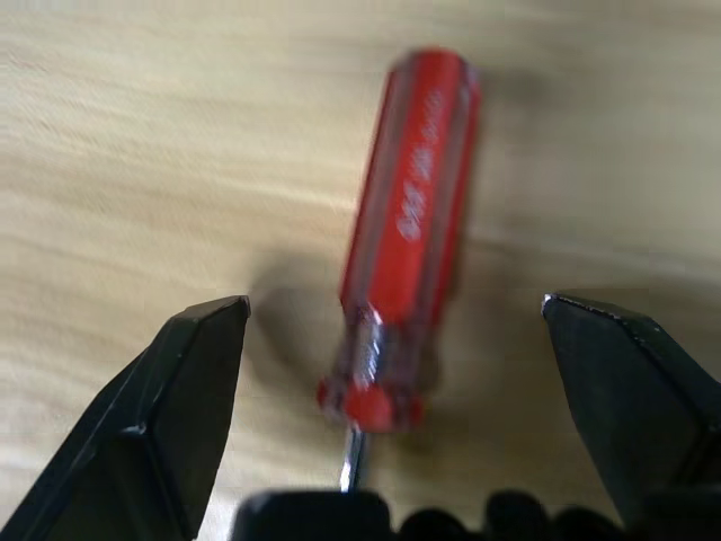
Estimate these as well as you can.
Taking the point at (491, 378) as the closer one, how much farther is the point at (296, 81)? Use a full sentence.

The difference in camera distance, the point at (296, 81) minus the point at (491, 378), is 2.2 centimetres.

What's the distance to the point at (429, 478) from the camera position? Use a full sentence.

The distance between the lens and the point at (429, 478) is 9.6 centimetres.

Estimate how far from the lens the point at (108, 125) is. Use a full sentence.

From the lens, the point at (108, 125) is about 12.8 centimetres away.

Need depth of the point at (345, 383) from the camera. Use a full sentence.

Relative to the camera, the point at (345, 383) sits at a depth of 9.0 centimetres.

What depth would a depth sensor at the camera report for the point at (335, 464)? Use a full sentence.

Relative to the camera, the point at (335, 464) sits at a depth of 9.9 centimetres.

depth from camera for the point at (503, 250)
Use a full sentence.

Relative to the camera, the point at (503, 250) sits at a depth of 10.6 centimetres.

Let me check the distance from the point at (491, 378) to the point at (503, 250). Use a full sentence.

The point at (491, 378) and the point at (503, 250) sit about 3.0 centimetres from each other.

